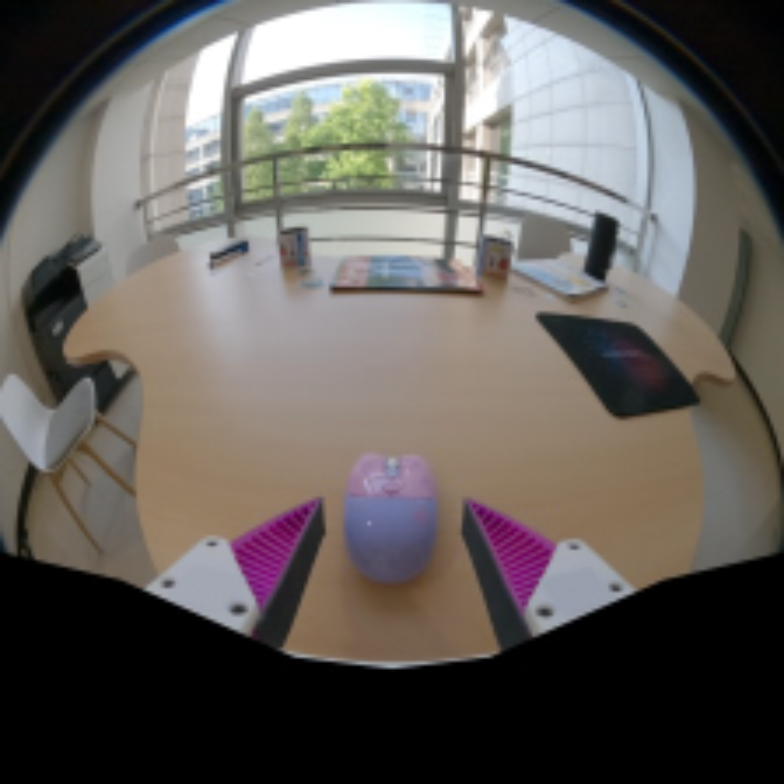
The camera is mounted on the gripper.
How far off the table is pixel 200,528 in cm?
Around 0cm
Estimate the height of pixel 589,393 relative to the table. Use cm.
Around 0cm
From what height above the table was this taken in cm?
Around 21cm
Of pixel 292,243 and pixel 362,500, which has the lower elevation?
Pixel 362,500
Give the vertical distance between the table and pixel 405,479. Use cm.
Around 3cm
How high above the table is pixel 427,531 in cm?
Around 3cm
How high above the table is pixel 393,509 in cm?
Around 3cm
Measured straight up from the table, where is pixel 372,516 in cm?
Around 3cm
